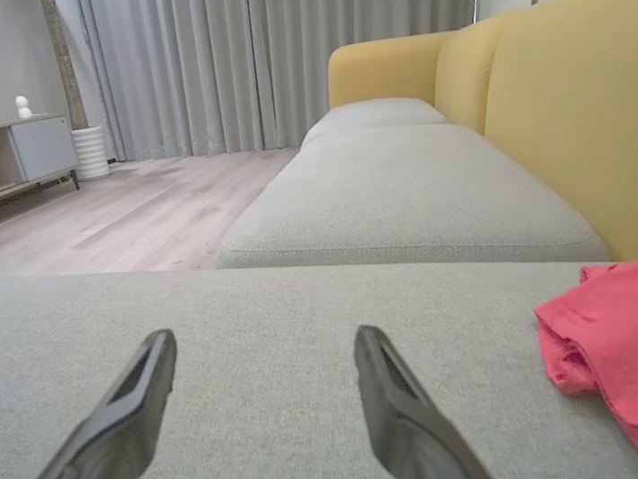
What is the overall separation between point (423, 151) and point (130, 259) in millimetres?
1104

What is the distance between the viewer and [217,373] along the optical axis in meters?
0.279

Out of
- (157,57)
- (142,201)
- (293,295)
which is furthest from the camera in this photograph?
(157,57)

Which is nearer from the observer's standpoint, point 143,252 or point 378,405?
point 378,405

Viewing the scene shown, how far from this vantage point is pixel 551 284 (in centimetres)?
39.4

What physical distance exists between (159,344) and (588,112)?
0.852 metres

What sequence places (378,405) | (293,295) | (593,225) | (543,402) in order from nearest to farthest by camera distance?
(378,405) < (543,402) < (293,295) < (593,225)

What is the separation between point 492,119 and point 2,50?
2.959m

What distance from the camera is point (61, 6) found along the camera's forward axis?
3.362m

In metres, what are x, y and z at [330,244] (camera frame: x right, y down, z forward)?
(0.015, 0.007, 0.637)

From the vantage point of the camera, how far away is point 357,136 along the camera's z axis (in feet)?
4.462

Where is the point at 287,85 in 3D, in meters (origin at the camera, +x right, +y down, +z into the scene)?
(-0.258, -1.192, 3.668)

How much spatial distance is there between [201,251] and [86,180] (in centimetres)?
212.0

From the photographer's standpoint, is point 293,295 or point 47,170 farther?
point 47,170

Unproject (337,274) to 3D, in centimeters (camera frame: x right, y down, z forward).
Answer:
(1.7, 3.5, 44.1)

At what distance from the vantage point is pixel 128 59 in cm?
370.3

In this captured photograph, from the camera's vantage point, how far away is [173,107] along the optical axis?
3.798 metres

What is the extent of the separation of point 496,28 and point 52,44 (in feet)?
10.134

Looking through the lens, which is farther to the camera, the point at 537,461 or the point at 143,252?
the point at 143,252

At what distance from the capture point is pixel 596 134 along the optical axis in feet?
2.445

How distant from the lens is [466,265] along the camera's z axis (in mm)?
465

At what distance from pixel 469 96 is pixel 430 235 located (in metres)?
1.242

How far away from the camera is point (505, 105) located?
4.278 ft
